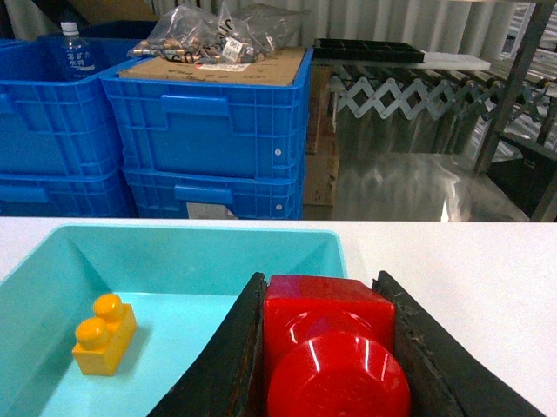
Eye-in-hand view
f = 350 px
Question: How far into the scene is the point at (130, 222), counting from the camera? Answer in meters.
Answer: 0.57 metres.

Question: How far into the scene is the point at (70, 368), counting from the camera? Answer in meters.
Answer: 0.35 metres.

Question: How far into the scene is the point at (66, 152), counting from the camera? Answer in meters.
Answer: 0.57 metres.

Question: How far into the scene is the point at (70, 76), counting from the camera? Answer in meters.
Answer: 0.81 metres.

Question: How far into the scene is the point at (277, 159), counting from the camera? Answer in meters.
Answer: 0.58 metres.

